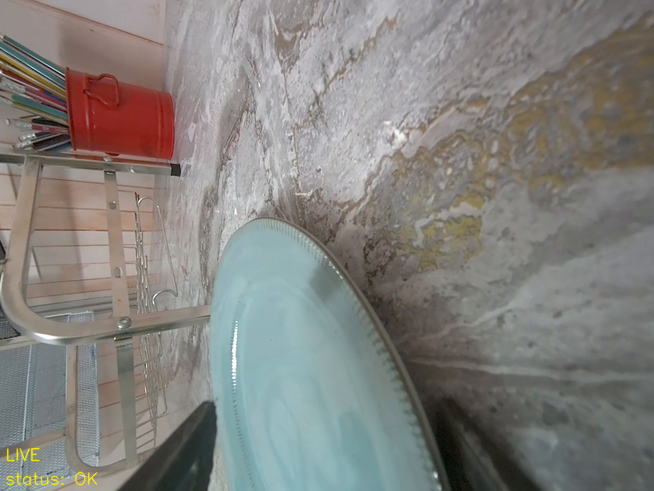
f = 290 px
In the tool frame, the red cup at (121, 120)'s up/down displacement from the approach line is sixty-three millimetres up.
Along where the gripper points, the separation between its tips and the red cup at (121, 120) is three hundred fifty-one millimetres.
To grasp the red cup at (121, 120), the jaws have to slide left.
